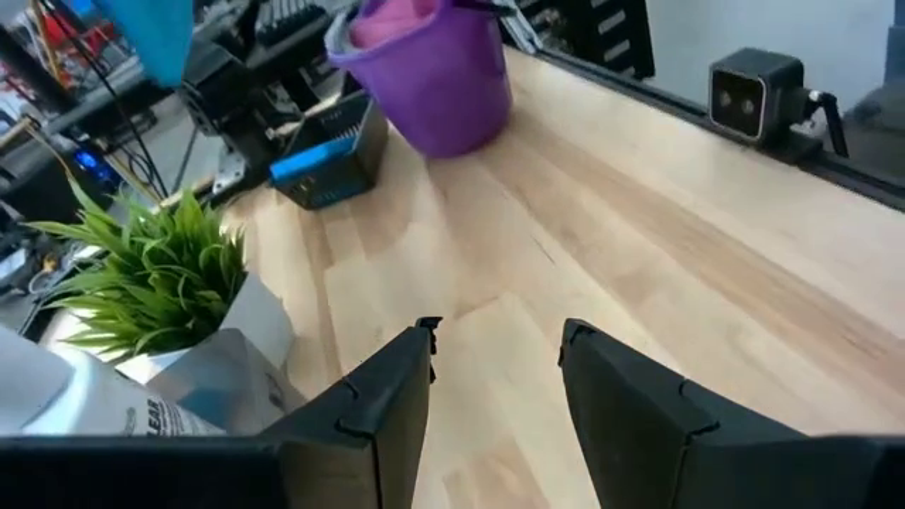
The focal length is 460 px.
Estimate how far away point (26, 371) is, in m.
0.138
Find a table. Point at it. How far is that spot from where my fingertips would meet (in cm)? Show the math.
Where the fingertips would meet: at (498, 339), depth ≈ 11.0 cm
Table: at (495, 369), depth ≈ 27.0 cm
Ahead = object depth - fingertip depth = 27.0 - 11.0 = 16.0 cm
Right of the fingertips ≈ 1.3 cm
Down from the fingertips ≈ 4.6 cm
Total distance = sqrt(ahead^2 + right^2 + down^2) = sqrt(16.0^2 + 1.3^2 + 4.6^2) = 16.7 cm
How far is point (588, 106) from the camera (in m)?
0.421
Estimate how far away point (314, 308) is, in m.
0.385
